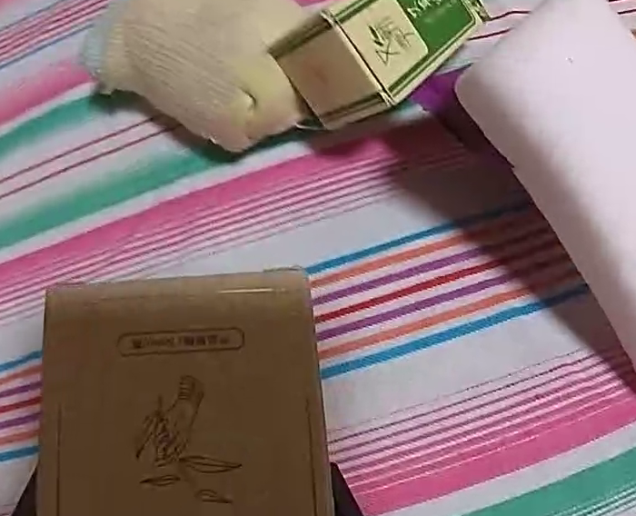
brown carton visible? yes
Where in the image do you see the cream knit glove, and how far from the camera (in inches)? (188, 64), 6.3 inches
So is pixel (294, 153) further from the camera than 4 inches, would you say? yes
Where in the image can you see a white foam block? (615, 182)
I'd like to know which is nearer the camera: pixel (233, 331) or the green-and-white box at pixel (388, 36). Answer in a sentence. Of pixel (233, 331) and the green-and-white box at pixel (388, 36), nearest the camera position is pixel (233, 331).
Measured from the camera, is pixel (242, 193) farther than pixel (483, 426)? yes
